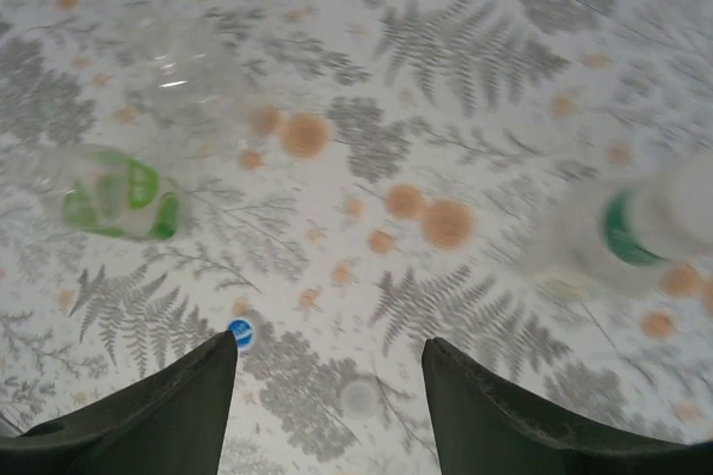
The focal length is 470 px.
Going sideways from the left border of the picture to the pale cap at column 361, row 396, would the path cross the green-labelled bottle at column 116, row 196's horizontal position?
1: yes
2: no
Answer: 1: yes
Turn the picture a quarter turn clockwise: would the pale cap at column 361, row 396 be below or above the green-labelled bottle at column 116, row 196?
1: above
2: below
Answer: 2: below
